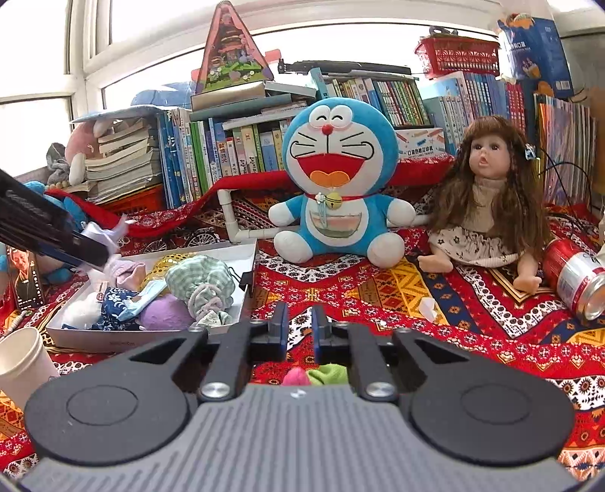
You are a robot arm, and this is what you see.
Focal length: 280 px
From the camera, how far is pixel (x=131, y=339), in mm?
255 mm
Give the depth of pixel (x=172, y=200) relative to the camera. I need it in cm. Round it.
56 cm
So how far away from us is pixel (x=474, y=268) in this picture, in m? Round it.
0.33 m
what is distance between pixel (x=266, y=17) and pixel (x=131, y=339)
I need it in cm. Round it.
77 cm
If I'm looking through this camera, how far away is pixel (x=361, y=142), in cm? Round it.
34 cm
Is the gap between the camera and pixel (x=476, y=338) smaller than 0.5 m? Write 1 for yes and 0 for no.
1
